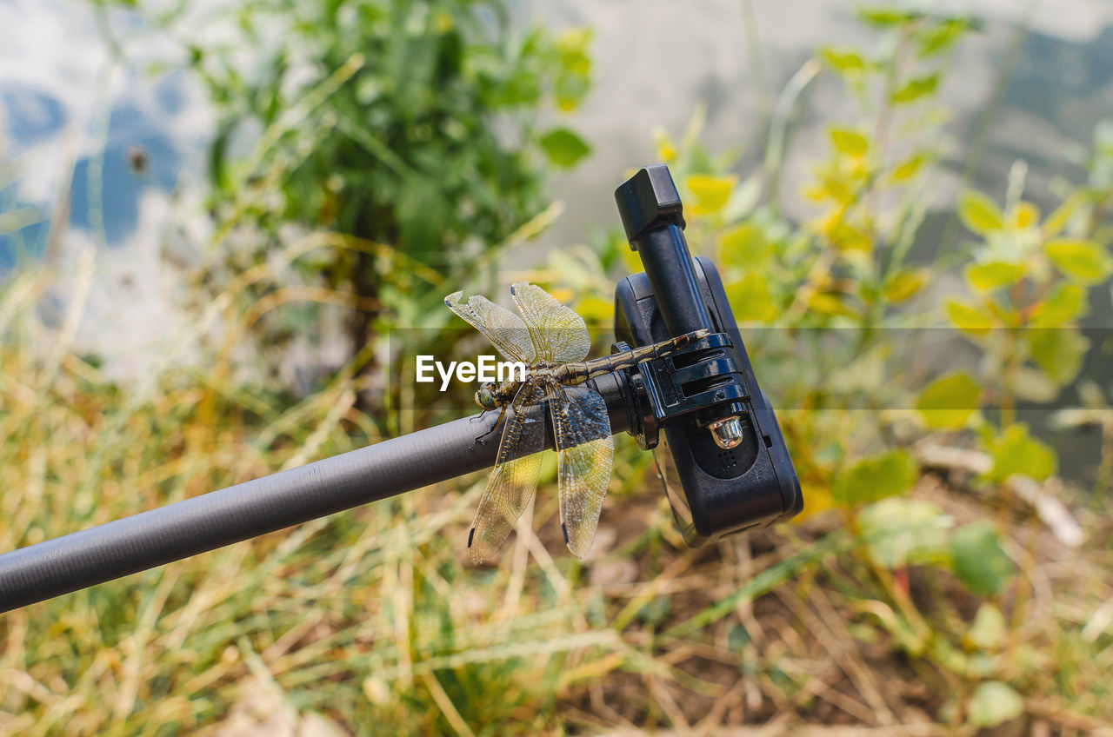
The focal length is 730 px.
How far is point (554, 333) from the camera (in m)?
0.175
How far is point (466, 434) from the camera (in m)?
0.131
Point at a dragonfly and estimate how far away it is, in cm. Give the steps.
Location: (567, 411)
Endpoints: (551, 295), (569, 549)
Size in the image = sqrt((569 - 551)^2 + (549 - 295)^2) = 255 px
Actual size ≈ 5.6 cm
Distance = focal length * actual size / size in the image = 730 * 5.6 / 255 = 16.0 cm
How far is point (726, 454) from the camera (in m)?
0.138
